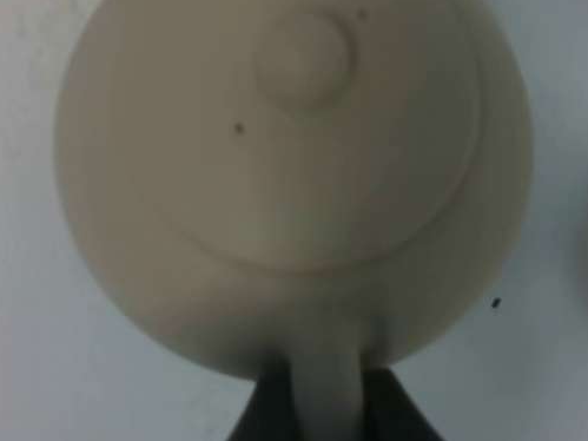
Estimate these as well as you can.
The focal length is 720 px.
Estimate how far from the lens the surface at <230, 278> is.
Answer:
The surface at <230, 278> sits about 22.0 centimeters away.
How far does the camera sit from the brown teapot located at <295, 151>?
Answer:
Around 22.3 centimeters.
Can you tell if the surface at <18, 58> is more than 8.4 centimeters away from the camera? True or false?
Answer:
True.
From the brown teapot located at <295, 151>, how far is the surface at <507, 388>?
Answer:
The distance is about 14.0 centimeters.
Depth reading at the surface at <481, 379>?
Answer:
Its depth is about 28.4 centimeters.
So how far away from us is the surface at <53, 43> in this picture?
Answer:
It's 20.7 centimeters away.
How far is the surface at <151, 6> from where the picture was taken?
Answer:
I'd estimate 21.3 centimeters.
